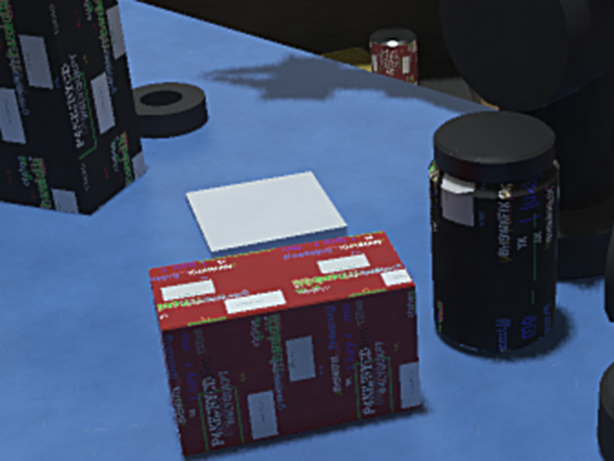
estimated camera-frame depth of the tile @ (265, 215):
80.5 cm
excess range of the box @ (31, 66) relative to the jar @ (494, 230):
18.3 cm
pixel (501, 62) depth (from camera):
68.1 cm
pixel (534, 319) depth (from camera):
64.6 cm
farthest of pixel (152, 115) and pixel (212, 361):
pixel (152, 115)
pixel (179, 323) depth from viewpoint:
57.1 cm
